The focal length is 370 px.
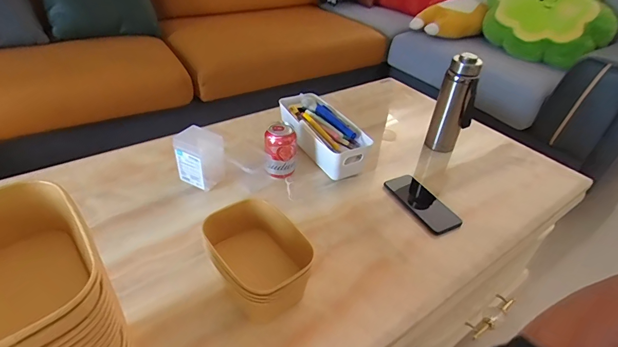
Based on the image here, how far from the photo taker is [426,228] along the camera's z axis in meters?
0.685

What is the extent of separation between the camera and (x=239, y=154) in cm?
78.4

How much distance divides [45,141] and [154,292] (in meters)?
1.057

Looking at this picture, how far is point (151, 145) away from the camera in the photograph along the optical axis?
80.9 cm

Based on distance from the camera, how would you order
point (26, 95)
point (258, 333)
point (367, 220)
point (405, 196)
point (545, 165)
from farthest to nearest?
1. point (26, 95)
2. point (405, 196)
3. point (545, 165)
4. point (367, 220)
5. point (258, 333)

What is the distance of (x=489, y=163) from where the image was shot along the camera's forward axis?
0.823 meters

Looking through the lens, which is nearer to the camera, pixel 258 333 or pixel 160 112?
pixel 258 333

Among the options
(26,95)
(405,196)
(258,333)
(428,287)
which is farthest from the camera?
(26,95)

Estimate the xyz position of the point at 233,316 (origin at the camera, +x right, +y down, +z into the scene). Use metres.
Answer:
(-0.107, 0.205, 0.528)

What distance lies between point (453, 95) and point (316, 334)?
1.926 ft

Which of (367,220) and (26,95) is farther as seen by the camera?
(26,95)

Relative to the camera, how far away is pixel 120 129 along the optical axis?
4.527 ft

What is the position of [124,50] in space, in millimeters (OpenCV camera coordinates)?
(-645, -430, 1292)

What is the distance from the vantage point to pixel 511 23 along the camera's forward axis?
1.505 meters

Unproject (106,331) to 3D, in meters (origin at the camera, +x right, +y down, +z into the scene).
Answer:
(-0.163, 0.128, 0.298)

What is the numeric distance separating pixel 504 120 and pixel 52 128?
65.54 inches

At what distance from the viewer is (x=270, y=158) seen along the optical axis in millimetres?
760

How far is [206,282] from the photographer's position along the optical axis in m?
0.564

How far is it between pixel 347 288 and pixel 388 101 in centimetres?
73.1

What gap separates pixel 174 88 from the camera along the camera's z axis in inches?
52.52

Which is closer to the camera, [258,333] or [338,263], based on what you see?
[258,333]

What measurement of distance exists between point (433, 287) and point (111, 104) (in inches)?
48.22

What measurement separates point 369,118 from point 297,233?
0.643m
